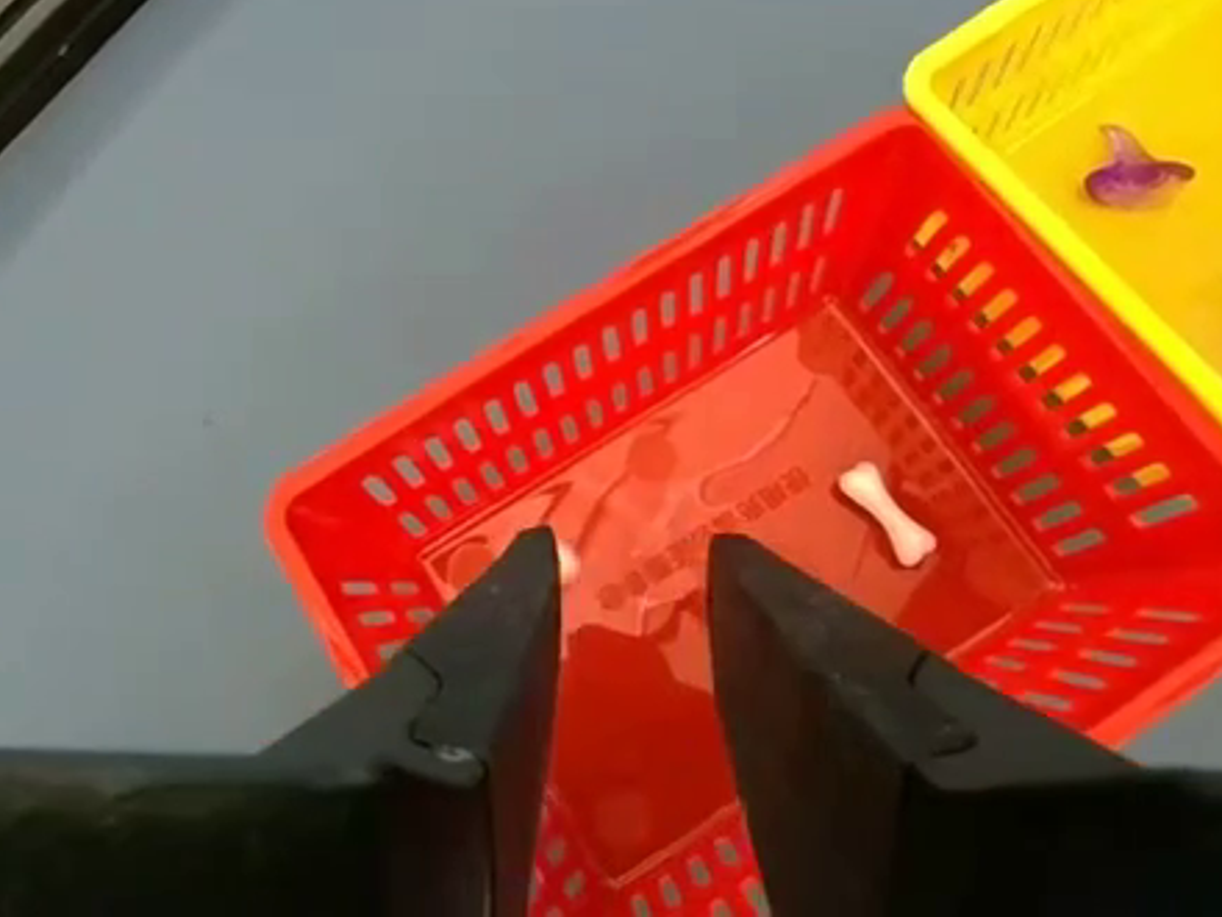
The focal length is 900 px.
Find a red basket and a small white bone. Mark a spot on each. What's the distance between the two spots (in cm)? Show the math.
Red basket: pixel (856, 323), depth ≈ 22.0 cm
Small white bone: pixel (862, 482), depth ≈ 20.6 cm
Difference in the image plane ≈ 3.8 cm
Depth difference = 22.0 - 20.6 = 1.4 cm
Total distance = sqrt(difference in the image plane^2 + depth difference^2) = sqrt(3.8^2 + 1.4^2) = 4.0 cm
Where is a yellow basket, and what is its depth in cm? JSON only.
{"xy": [1209, 31], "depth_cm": 23.3}
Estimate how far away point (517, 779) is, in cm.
7.2
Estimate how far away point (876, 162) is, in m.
0.182
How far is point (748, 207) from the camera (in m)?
0.175
